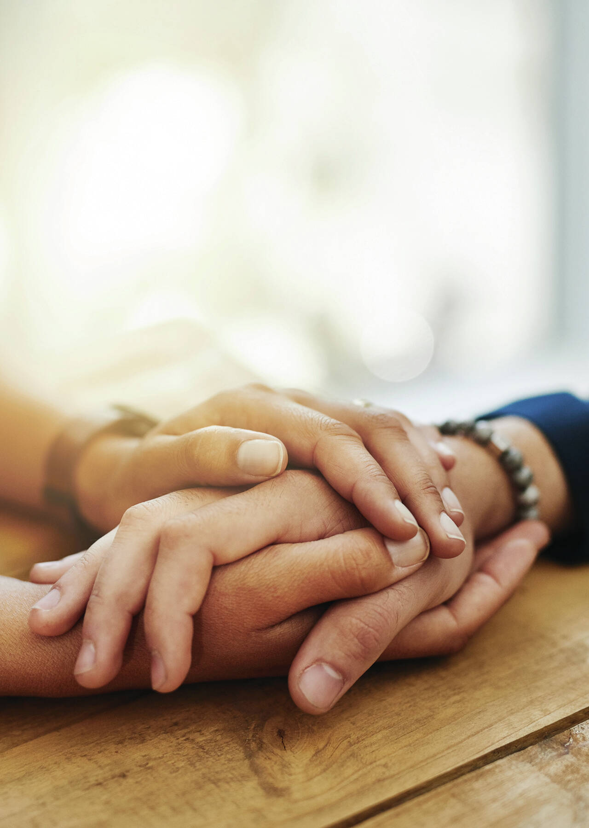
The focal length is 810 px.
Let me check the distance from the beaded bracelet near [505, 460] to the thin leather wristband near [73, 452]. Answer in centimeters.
20.0 centimeters
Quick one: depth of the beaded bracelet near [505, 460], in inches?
14.7 inches
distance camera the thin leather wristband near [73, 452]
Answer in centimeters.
38.0 centimeters
